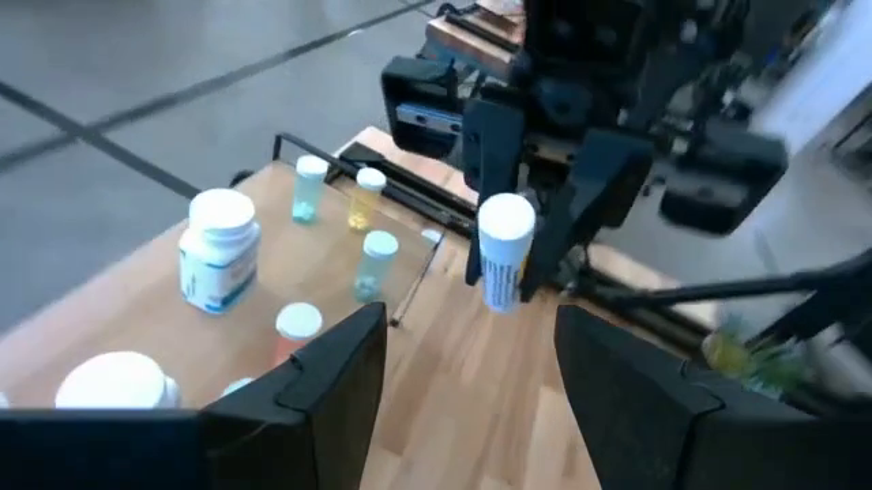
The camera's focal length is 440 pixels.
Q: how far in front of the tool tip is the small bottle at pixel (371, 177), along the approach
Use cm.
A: 31.0 centimeters or so.
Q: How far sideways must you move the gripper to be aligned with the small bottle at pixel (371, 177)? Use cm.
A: Roughly 7.4 centimeters to the left for the small bottle at pixel (371, 177).
